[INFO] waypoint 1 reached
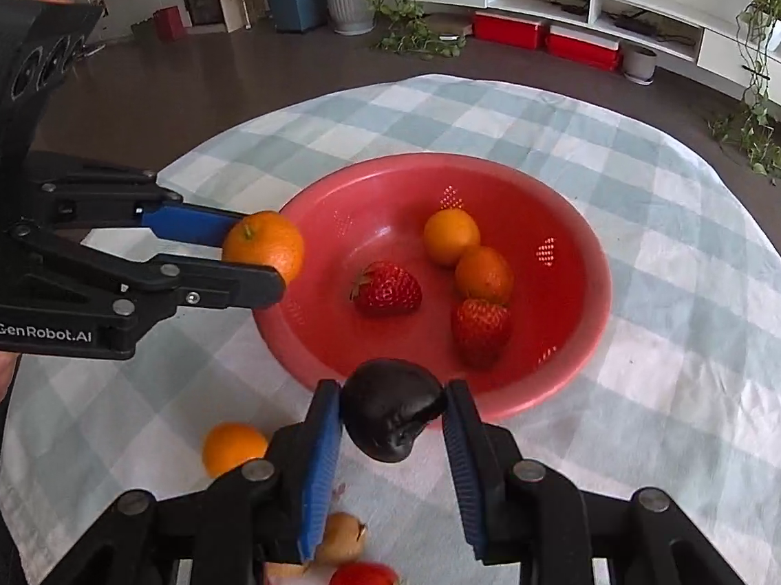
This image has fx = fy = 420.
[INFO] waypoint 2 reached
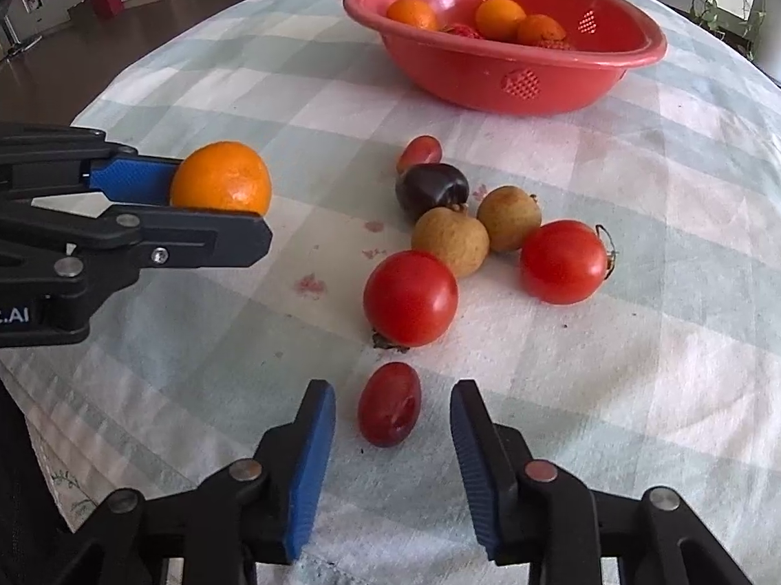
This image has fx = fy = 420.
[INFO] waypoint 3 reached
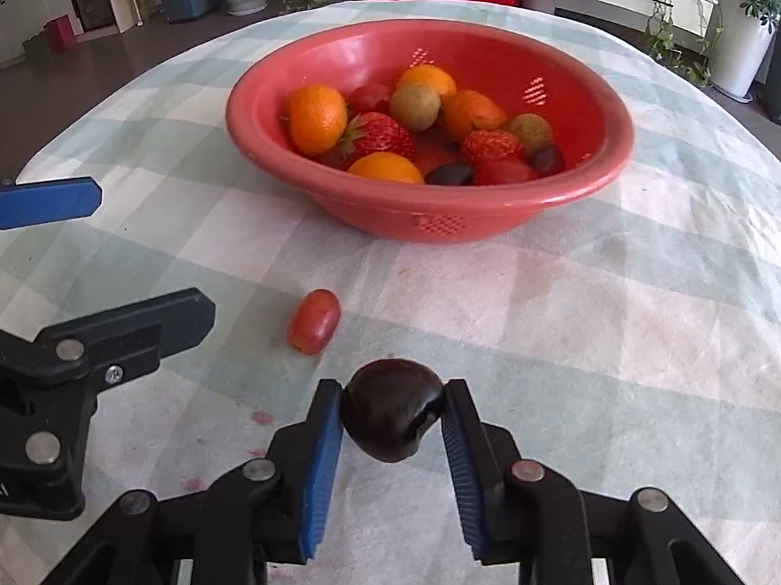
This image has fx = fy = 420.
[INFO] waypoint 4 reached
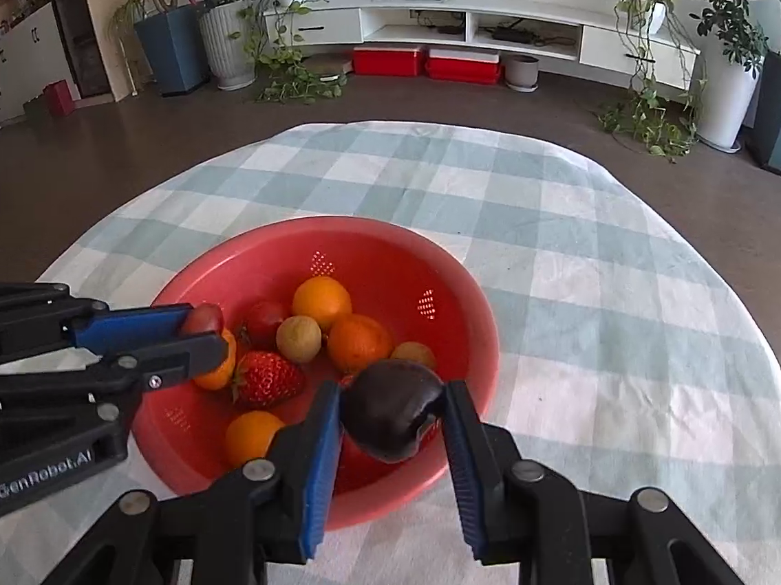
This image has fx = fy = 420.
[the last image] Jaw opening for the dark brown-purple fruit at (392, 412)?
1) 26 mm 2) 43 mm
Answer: 1
